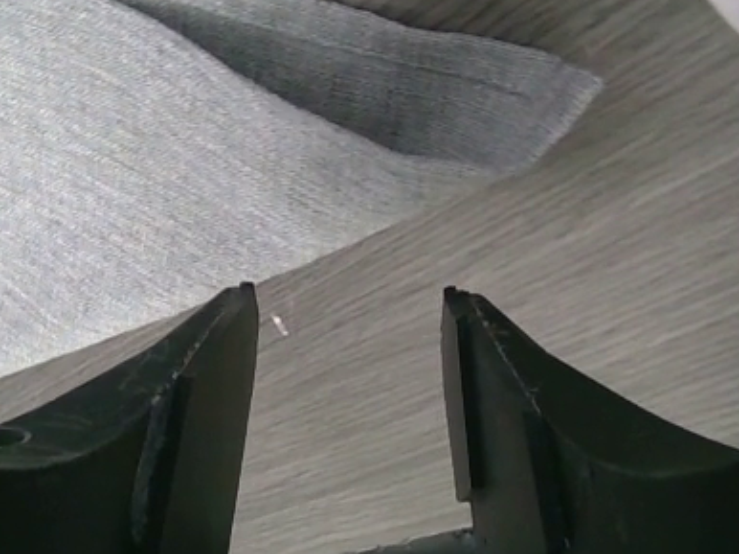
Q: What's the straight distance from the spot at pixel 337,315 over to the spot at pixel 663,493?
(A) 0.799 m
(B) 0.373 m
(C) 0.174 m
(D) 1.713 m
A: (C) 0.174 m
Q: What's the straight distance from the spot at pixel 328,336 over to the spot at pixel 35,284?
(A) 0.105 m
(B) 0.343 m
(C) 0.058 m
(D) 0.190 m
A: (A) 0.105 m
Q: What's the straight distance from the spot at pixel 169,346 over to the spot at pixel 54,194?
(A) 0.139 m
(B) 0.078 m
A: (A) 0.139 m
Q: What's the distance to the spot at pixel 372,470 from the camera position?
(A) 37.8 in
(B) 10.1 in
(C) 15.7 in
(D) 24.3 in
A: (B) 10.1 in
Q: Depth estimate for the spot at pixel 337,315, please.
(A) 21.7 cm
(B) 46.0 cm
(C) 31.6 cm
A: (A) 21.7 cm
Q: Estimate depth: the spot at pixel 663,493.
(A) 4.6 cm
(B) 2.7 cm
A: (A) 4.6 cm
